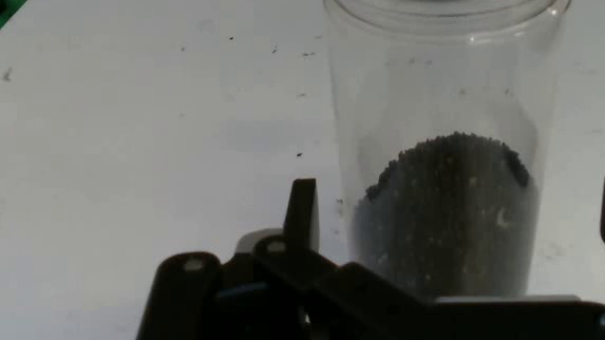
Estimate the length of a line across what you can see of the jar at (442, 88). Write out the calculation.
True size ≈ 5.9 cm
Opposite edges: (333, 90), (554, 87)
Apparent size = √((554 - 333)² + (90 - 87)²) = 221 px
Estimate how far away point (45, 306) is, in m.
0.30
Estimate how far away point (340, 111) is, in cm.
18.0
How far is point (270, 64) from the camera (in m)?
0.45
